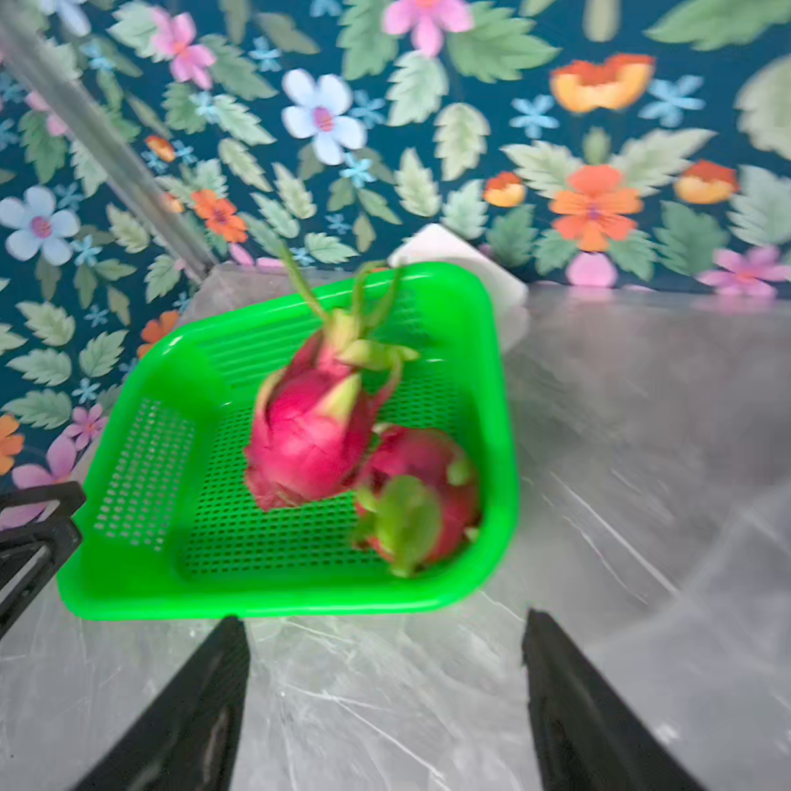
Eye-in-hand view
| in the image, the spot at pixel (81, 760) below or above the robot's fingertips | Below. |
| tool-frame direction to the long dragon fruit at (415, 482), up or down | Down. |
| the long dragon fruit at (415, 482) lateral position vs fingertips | Right 23 millimetres. |
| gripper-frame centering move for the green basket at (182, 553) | Left 193 millimetres, down 251 millimetres. |
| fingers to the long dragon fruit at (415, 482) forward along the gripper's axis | 142 millimetres. |
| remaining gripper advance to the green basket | 263 millimetres. |
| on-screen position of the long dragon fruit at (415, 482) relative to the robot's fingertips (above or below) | Above. |
